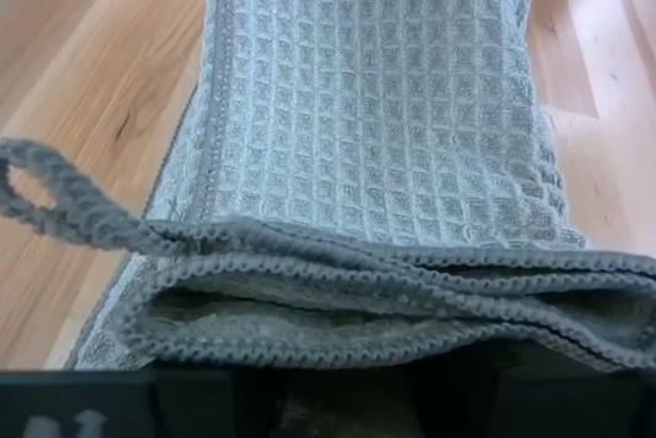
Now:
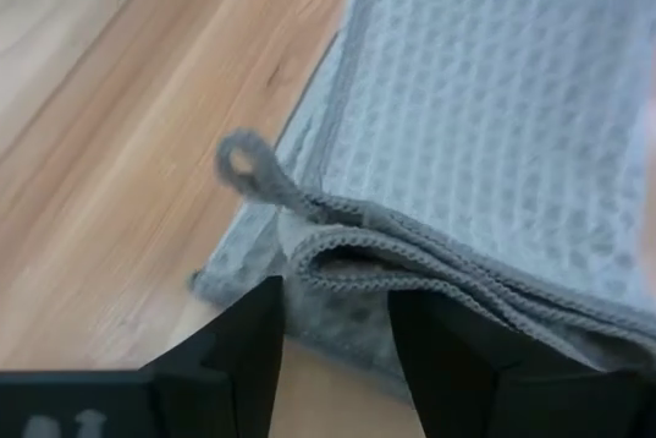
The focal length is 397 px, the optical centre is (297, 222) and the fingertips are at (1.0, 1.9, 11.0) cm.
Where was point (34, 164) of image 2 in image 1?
out of view
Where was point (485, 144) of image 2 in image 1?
[389, 157]
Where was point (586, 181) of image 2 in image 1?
[504, 171]
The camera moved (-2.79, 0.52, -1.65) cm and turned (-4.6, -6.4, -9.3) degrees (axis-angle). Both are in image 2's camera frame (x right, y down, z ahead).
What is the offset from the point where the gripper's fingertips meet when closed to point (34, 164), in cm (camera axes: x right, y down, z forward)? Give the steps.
Match in image 1: out of view, so can't triangulate
Depth ≈ 12.7 cm
Right of the camera = (x − centre x) × depth ÷ focal length = (34 − 297) × 12.7 ÷ 397 = -8.4 cm
Down from the camera = (y − centre y) × depth ÷ focal length = (164 − 222) × 12.7 ÷ 397 = -1.9 cm
Offset = (right, down, depth) − fingertips = (-8.4, -1.9, 12.7) − (1.0, 1.9, 11.0) = (-9.4, -3.8, 1.7) cm
Between the fingers? no
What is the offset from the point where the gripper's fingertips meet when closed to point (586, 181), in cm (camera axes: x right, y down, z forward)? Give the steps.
Match in image 1: (504, 171)
Lens distortion: too large to triangulate
Depth ≈ 14.6 cm
Right of the camera ≈ 10.8 cm
Down from the camera ≈ -1.5 cm
Offset = (right, down, depth) − fingertips = (10.8, -1.5, 14.6) − (1.0, 1.9, 11.0) = (9.8, -3.4, 3.6) cm
Between the fingers? no
